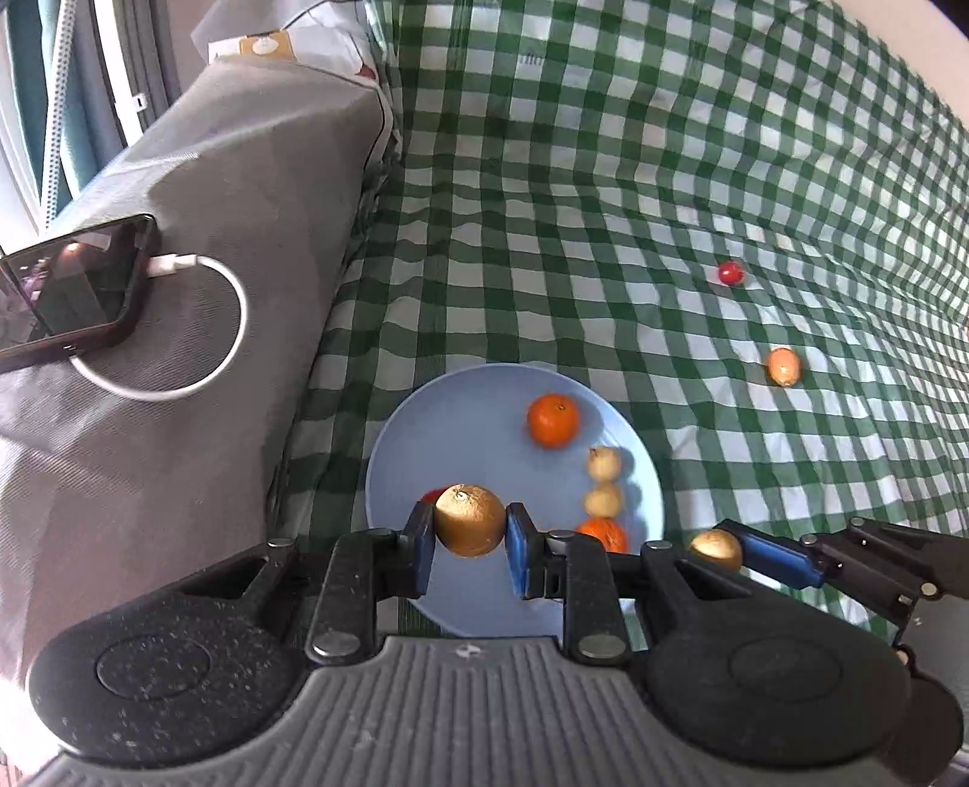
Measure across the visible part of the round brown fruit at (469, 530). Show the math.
Real span ≈ 2.3 cm
Endpoints: (469, 485), (469, 557)
Span in pixels = 557 − 485 = 72 px
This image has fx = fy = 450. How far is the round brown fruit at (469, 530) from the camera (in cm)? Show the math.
Distance from the camera = focal length × real span / span in pixels = 450 × 2.3 / 72 = 14.4 cm
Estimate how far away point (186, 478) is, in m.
0.160
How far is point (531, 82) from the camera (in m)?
0.444
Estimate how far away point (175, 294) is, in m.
0.167
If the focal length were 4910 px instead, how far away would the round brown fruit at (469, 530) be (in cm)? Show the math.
Distance from the camera = focal length × real span / span in pixels = 4910 × 2.3 / 72 = 156.8 cm
